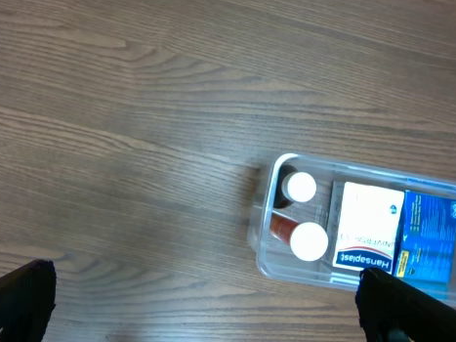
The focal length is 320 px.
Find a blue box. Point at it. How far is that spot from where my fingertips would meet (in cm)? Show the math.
Where the fingertips would meet: at (202, 279), depth ≈ 9.5 cm
Blue box: at (431, 216), depth ≈ 40.5 cm
Forward = object depth − fingertip depth = 40.5 − 9.5 = 31.0 cm
Right of the fingertips ≈ 29.2 cm
Down from the fingertips ≈ 3.0 cm
Straight-line distance = √(forward² + right² + down²) = √(31.0² + 29.2² + 3.0²) = 42.7 cm
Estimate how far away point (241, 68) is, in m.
0.430
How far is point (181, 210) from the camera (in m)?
0.413
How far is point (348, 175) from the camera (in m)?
0.418
